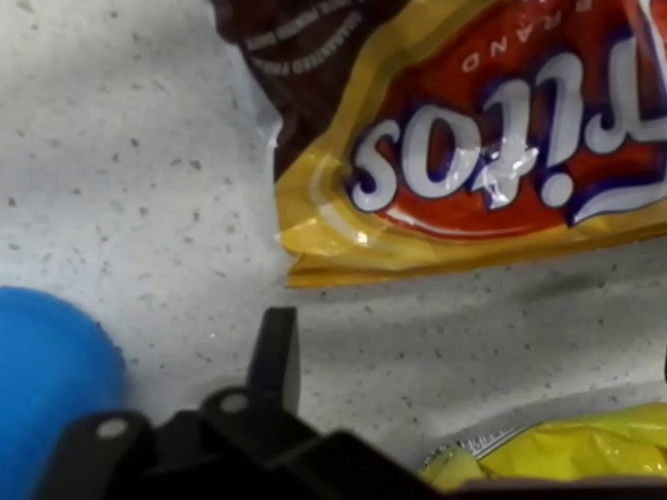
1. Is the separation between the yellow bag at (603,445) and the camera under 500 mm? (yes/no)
Yes.
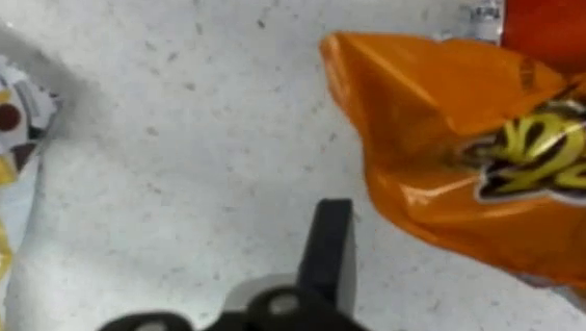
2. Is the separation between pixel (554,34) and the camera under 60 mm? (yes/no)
No.
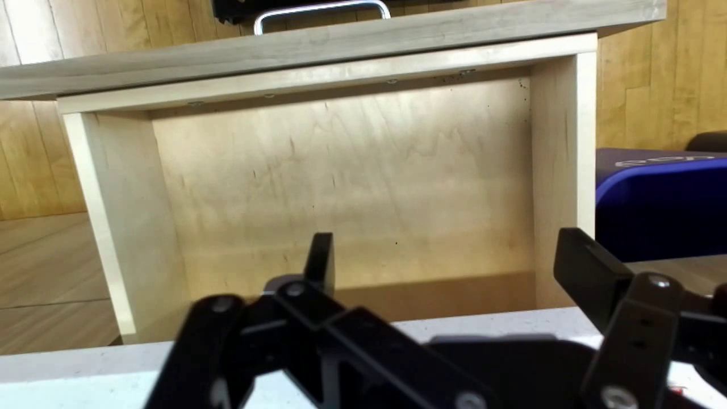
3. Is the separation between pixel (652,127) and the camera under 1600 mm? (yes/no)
Yes.
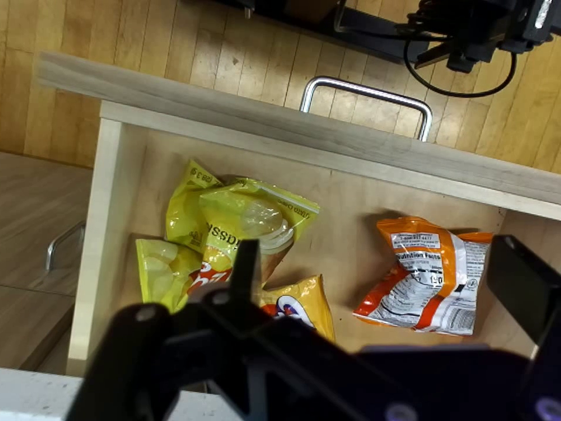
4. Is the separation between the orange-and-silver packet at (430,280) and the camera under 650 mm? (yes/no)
Yes.
